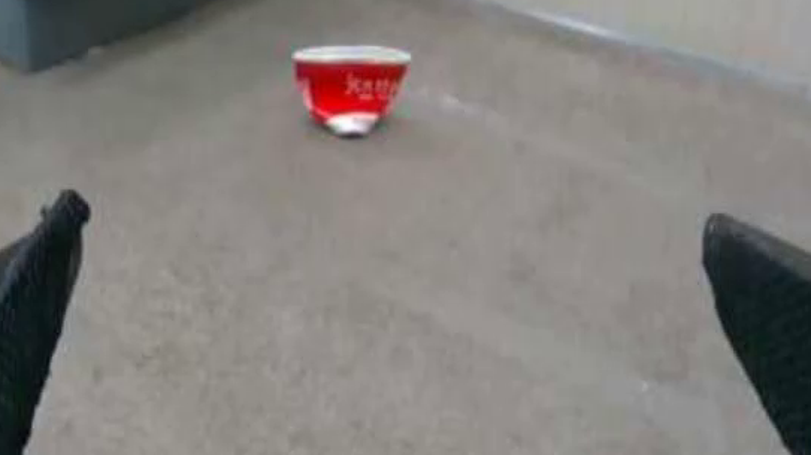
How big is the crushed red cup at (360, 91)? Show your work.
Physical size ≈ 13.2 cm
Endpoints: (300, 91), (398, 91)
Size in the image = 398 - 300 = 98 px
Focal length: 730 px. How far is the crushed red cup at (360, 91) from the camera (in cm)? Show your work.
Depth = focal length × physical size / size in the image = 730 × 13.2 / 98 = 98.3 cm
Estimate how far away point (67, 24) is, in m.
1.078
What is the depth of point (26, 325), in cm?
9.7
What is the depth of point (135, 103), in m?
1.027
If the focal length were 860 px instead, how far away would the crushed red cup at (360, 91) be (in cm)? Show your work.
Depth = focal length × physical size / size in the image = 860 × 13.2 / 98 = 115.8 cm
